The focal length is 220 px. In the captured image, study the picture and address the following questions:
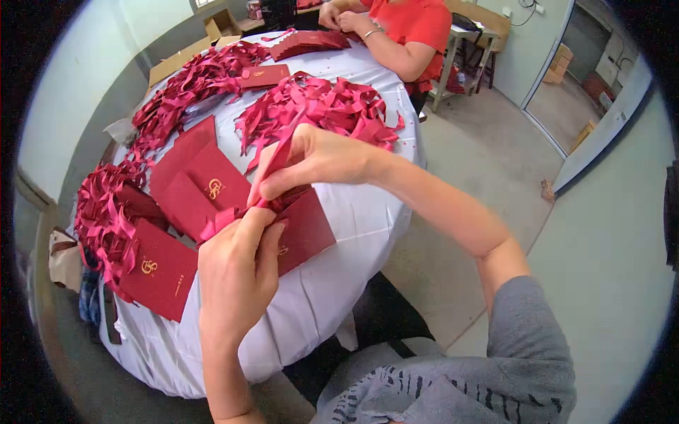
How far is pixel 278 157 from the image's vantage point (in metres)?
0.161

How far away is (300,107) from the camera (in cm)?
37.7

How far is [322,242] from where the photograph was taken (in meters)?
0.301

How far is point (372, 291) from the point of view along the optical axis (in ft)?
1.793

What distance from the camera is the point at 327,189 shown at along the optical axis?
35.5 centimetres

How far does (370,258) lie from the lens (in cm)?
31.2

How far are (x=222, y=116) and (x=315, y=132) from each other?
1.544 feet

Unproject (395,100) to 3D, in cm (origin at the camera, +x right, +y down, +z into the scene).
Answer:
(11.0, -27.0, 45.3)

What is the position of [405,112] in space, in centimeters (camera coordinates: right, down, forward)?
(12.5, -22.7, 43.3)

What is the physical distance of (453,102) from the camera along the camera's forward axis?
2254mm

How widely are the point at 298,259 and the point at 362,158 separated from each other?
177 millimetres

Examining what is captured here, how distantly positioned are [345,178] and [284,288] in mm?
189

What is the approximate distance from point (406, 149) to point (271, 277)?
0.330 metres

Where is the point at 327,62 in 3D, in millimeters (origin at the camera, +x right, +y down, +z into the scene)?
(-65, -467, 547)

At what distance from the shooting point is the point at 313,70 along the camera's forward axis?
52.2 cm

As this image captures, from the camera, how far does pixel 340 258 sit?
0.313 m
